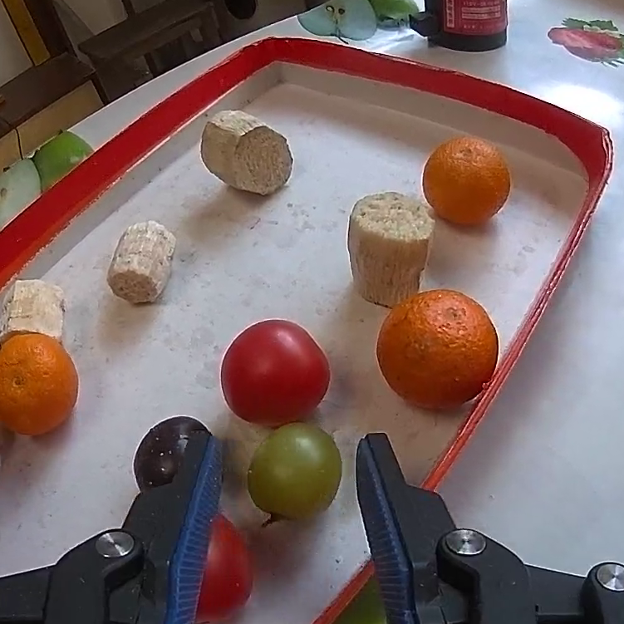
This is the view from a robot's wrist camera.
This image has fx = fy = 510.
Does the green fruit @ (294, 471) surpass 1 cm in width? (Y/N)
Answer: Y
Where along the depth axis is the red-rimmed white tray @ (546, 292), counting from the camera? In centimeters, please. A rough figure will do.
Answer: About 14 cm
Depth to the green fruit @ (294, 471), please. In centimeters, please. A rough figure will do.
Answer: About 13 cm
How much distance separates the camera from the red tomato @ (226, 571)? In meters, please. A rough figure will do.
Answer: About 0.12 m
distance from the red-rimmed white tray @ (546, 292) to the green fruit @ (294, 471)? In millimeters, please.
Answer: About 92 mm
